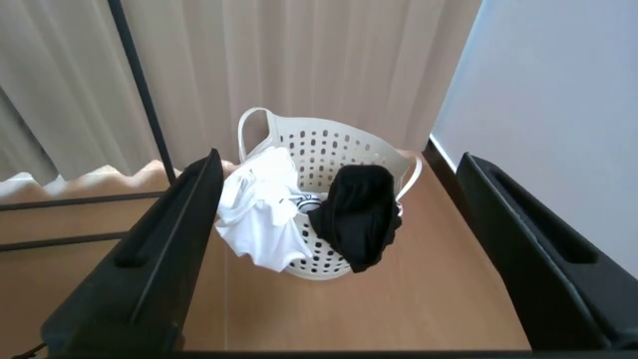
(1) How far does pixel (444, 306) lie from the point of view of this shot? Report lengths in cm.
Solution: The distance between the lens and pixel (444, 306) is 91.8 cm.
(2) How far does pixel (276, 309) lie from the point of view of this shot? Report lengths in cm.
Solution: The distance between the lens and pixel (276, 309) is 87.5 cm.
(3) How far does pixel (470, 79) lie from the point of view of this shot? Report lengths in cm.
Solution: The distance between the lens and pixel (470, 79) is 108.1 cm.
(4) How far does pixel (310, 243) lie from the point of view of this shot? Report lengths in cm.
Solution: The distance between the lens and pixel (310, 243) is 76.3 cm.
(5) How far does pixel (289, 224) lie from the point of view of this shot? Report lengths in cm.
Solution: The distance between the lens and pixel (289, 224) is 69.6 cm.
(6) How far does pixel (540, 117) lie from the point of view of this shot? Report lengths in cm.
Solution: The distance between the lens and pixel (540, 117) is 84.1 cm.
